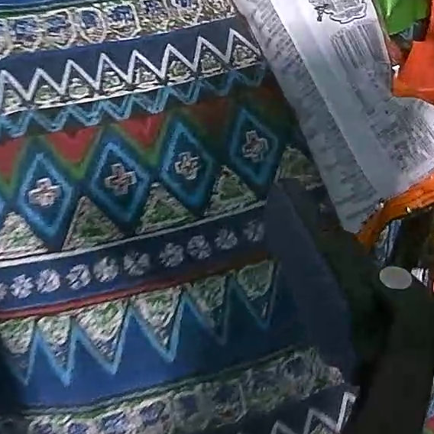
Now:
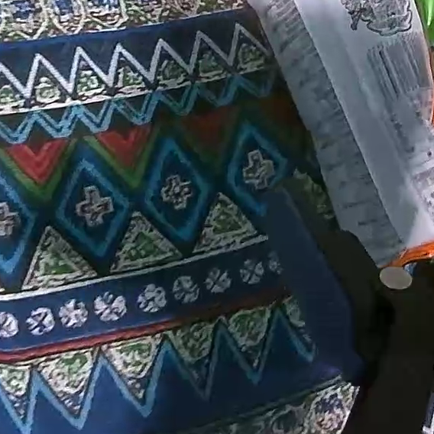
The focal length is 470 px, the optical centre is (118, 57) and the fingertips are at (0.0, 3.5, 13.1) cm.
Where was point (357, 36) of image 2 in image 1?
[322, 26]
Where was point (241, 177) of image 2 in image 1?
[240, 152]
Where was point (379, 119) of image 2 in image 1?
[344, 90]
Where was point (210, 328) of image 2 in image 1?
[222, 280]
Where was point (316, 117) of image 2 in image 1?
[297, 95]
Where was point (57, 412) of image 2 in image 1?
[94, 359]
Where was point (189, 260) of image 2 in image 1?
[201, 222]
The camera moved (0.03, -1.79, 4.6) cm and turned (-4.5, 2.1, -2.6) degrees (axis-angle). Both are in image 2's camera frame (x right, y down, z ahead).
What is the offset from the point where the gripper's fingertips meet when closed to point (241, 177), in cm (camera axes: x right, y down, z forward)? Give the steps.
Same point in image 1: (240, 152)
Lens distortion: small
With the camera's turn undone = (240, 152) rotated by (4.5, -2.1, 2.6) degrees = (217, 118)
Disparity in y = 118 − 177 = -59 px
Pixels from centre = 118 − 57 = 61 px
Depth = (focal length × move down − pixels from centre × move ahead) ÷ disparity = (470 × (-1.79) − 61 × 4.6) ÷ (-59) = (-841.3 − 280.6) ÷ (-59) = -1121.9 ÷ (-59) = 19.0 cm
Right of the camera ≈ 5.2 cm
Down from the camera ≈ 5.1 cm
From the fingertips = (right, down, depth) − fingertips = (5.2, 5.1, 19.0) − (0.0, 3.5, 13.1) = (5.2, 1.6, 5.9) cm
If I closed now, would that point be between the fingertips? no
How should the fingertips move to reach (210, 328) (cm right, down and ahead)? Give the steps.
Same point in image 1: (222, 280)
Lens distortion: too large to triangulate
Estimated depth ≈ 16.5 cm
Right of the camera ≈ 3.7 cm
Down from the camera ≈ 11.0 cm
From the fingertips = (right, down, depth) − fingertips = (3.7, 11.0, 16.5) − (0.0, 3.5, 13.1) = (3.7, 7.5, 3.4) cm
If I closed now, would that point be between the fingertips? no
